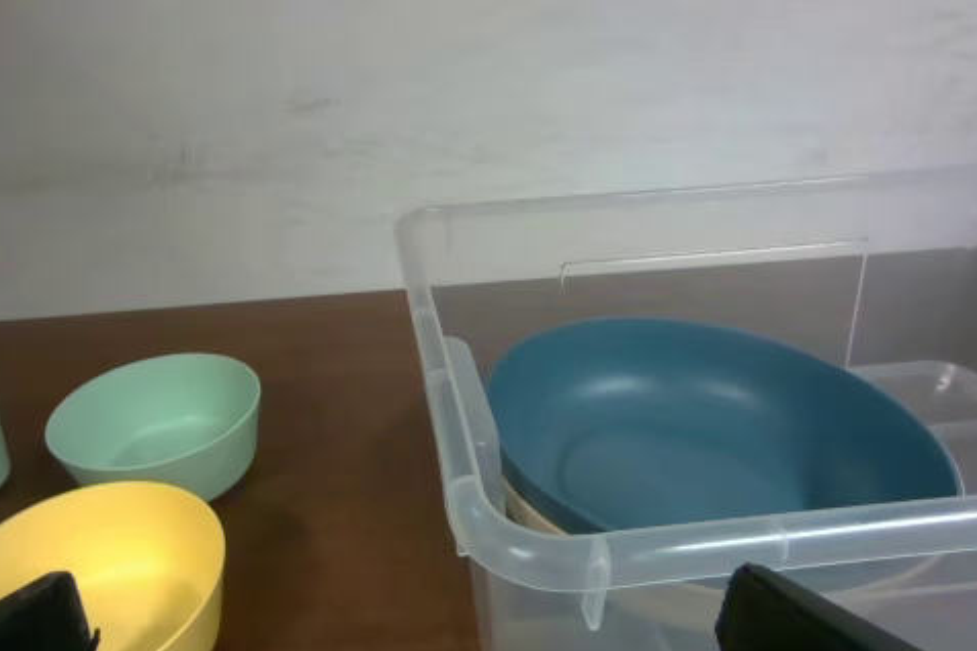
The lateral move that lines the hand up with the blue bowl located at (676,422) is 15.1 cm to the right.
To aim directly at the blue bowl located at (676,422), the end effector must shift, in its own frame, down.
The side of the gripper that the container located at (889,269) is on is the right.
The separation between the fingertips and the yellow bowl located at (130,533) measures 26.3 cm.
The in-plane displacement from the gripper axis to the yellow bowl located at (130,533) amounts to 13.5 cm to the left and 13.7 cm down.
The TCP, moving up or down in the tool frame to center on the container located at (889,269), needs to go 5.2 cm down.
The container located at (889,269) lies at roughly 41.0 cm from the camera.
